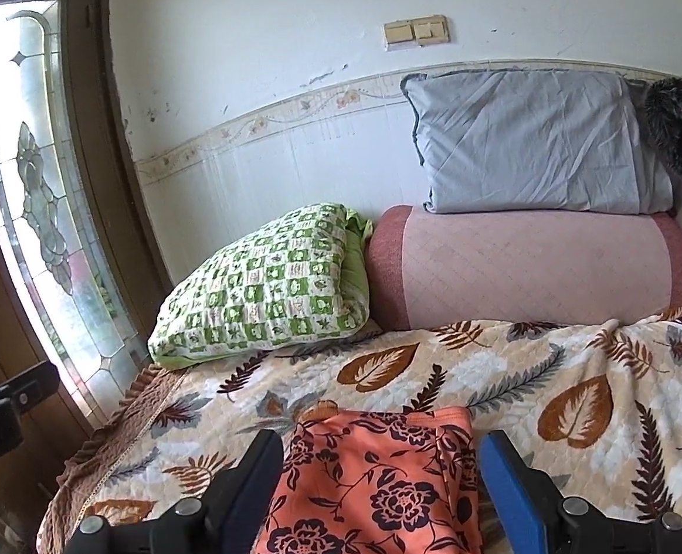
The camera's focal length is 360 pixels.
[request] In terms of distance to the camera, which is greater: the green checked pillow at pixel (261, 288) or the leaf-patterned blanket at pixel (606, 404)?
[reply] I'd go with the green checked pillow.
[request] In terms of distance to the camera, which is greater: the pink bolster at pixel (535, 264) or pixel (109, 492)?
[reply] I'd go with the pink bolster at pixel (535, 264).
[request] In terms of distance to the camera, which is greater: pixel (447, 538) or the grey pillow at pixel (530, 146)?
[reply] I'd go with the grey pillow at pixel (530, 146).
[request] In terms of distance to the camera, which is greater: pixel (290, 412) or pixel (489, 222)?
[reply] I'd go with pixel (489, 222).
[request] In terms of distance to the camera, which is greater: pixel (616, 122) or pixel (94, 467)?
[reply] I'd go with pixel (616, 122).
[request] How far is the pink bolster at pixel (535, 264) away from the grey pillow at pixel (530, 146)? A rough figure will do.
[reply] Roughly 28 centimeters.
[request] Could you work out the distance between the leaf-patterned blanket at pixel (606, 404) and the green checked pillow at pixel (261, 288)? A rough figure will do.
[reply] approx 67 centimeters
